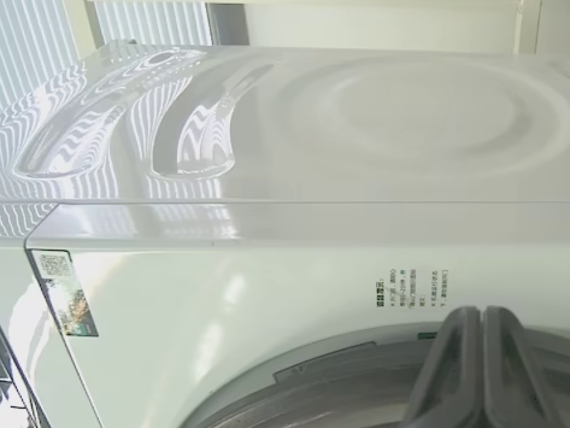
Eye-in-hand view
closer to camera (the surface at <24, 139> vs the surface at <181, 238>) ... the surface at <181, 238>
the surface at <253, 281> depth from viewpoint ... 392 mm
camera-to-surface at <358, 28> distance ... 1298 mm
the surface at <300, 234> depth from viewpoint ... 383 mm
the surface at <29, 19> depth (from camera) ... 1434 mm
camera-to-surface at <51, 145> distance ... 532 mm
